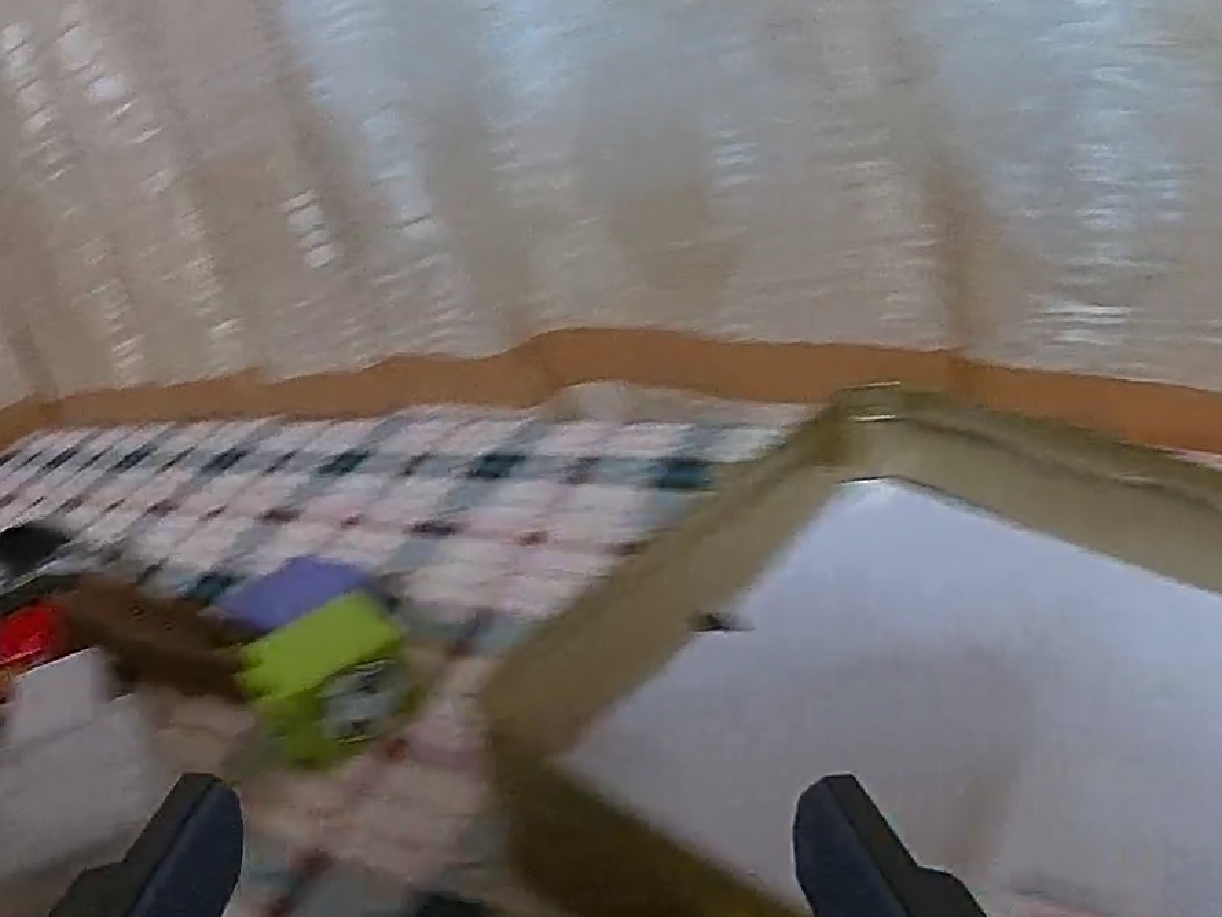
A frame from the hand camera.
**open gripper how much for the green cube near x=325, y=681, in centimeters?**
4.7 centimeters.

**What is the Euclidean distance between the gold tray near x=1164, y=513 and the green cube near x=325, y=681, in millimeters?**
266 millimeters.

